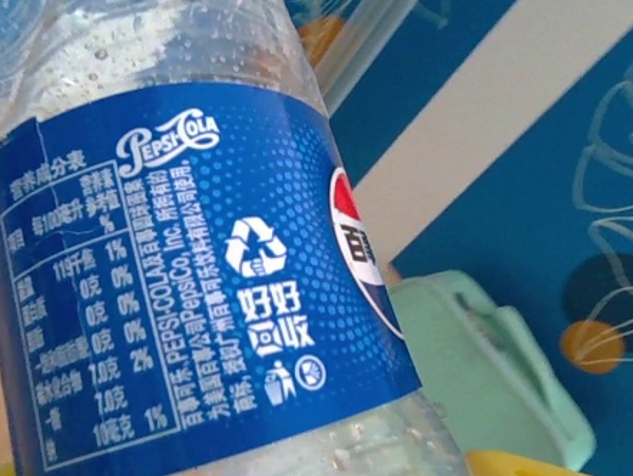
Q: What's the range from the camera to the spot at (564,446)?
a: 52.5 cm b: 85.1 cm c: 20.0 cm d: 32.4 cm
A: a
Q: What's the range from the camera to the spot at (603,370)?
a: 63.2 cm b: 106.7 cm
A: a
Q: What's the range from the camera to the spot at (272,275)?
a: 7.5 cm b: 15.7 cm
A: a
Q: What's the range from the camera to the spot at (70,182)?
a: 3.7 cm b: 7.6 cm c: 31.2 cm d: 15.4 cm
A: b
Q: What's the range from the camera to the spot at (158,231)?
a: 7.4 cm b: 3.9 cm
A: a
